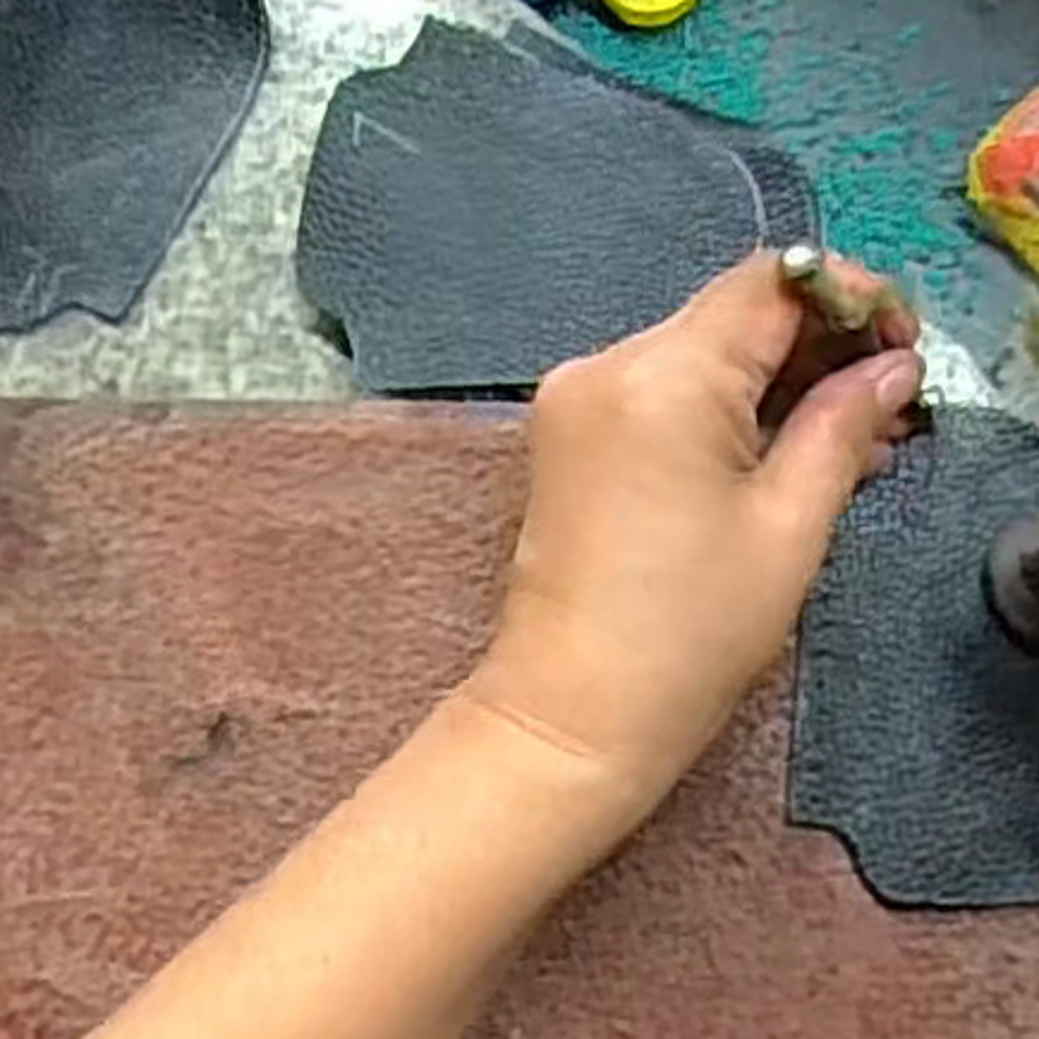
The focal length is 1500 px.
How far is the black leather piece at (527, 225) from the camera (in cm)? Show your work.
Edges: (299, 213), (820, 213)
Real size ≈ 13.5 cm
Apparent size = 820 − 299 = 521 px
Depth = focal length × real size ÷ apparent size = 1500 × 13.5 ÷ 521 = 38.9 cm
